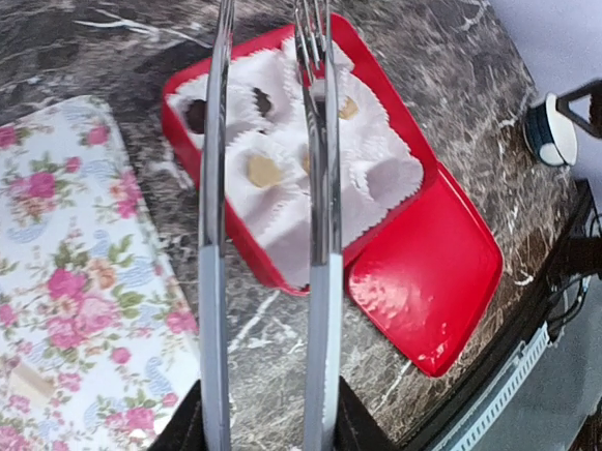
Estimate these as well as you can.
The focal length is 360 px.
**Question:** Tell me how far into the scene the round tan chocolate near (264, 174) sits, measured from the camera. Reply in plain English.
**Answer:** The range from the camera to the round tan chocolate near (264, 174) is 28.6 cm.

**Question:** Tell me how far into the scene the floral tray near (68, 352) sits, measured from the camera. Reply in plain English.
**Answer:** The range from the camera to the floral tray is 23.1 cm.

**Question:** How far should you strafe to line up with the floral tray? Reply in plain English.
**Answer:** Lining my fingers up with the floral tray takes a sideways move of 15.2 cm left.

